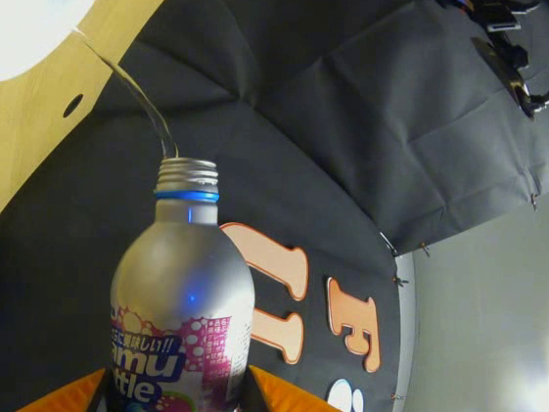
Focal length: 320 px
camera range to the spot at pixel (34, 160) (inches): 16
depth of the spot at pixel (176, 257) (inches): 4
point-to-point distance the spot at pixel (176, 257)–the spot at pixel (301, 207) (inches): 30
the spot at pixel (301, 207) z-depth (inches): 34
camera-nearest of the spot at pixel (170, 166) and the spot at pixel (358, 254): spot at pixel (170, 166)
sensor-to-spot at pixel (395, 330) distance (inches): 44
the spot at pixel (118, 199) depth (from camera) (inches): 21
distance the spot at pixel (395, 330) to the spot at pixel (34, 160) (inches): 52
